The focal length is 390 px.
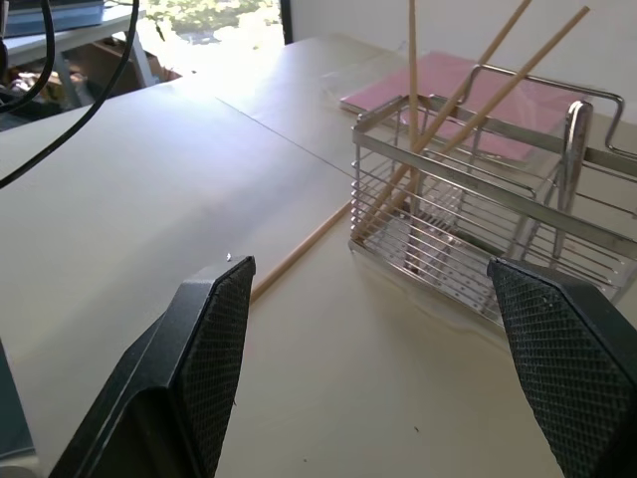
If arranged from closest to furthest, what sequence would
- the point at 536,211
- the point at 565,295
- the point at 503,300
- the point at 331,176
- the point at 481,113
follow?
the point at 565,295 < the point at 503,300 < the point at 536,211 < the point at 481,113 < the point at 331,176

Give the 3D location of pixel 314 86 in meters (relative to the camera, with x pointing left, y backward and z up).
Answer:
(-0.001, -0.694, 0.271)

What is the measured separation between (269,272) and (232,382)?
293 mm

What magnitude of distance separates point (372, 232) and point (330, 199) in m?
0.087

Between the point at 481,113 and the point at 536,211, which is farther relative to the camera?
the point at 481,113

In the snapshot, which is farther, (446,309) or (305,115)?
(305,115)

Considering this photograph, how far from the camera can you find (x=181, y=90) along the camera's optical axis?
699 millimetres

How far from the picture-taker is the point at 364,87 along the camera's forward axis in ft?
2.228

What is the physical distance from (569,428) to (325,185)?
0.420 metres

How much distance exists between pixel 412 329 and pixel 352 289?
0.208 ft

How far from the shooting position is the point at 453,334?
313 mm

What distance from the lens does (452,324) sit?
1.053 ft

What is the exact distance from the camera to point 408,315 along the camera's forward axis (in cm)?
33.0

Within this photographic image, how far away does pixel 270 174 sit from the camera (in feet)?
1.629

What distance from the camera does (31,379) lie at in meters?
0.300

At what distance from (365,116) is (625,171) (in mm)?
177

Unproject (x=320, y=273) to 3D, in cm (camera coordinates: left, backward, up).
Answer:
(-0.7, -36.9, -3.3)

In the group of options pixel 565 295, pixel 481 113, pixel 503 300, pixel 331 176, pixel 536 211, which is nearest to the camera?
pixel 565 295

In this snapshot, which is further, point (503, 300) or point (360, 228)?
point (360, 228)

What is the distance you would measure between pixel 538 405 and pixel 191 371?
68mm

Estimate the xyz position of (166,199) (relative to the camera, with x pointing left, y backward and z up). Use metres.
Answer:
(0.174, -0.462, 0.046)

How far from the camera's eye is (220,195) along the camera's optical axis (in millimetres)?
465

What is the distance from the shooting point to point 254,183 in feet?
1.580
